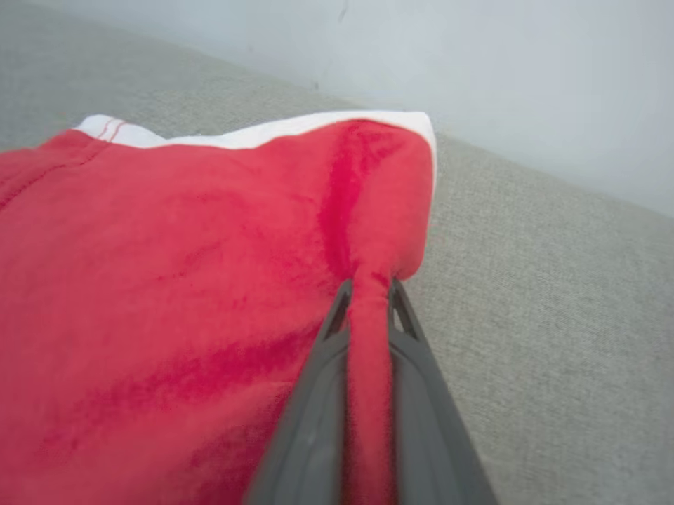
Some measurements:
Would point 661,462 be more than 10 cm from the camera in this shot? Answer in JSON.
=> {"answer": true}
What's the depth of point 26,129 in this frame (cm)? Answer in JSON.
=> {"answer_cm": 21.5}
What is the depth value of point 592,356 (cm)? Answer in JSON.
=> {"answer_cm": 17.9}
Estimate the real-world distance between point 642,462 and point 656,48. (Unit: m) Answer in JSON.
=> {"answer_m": 0.360}
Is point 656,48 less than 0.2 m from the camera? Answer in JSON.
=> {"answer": false}
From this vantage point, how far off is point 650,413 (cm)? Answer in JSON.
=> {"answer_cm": 16.5}
